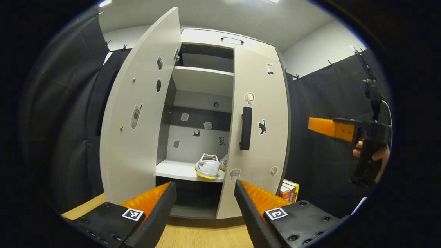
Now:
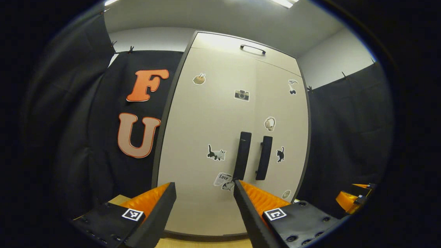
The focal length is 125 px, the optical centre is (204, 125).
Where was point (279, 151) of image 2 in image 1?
[260, 124]
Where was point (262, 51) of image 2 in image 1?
[241, 41]
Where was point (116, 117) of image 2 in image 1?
hidden
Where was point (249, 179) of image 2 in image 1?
[235, 150]
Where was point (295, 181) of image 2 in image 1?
[281, 157]
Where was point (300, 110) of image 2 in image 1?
[279, 89]
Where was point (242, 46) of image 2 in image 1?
[222, 38]
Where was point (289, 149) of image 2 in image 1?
[270, 124]
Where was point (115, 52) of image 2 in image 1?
[109, 50]
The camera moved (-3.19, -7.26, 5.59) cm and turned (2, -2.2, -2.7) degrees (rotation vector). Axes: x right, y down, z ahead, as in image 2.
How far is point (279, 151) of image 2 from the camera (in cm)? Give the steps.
Same point in image 1: (260, 124)
Lens distortion: too large to triangulate
Depth by eye: about 34.4 cm
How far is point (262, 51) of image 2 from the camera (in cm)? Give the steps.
Same point in image 1: (241, 41)
Lens distortion: too large to triangulate
Depth by eye: about 41.7 cm
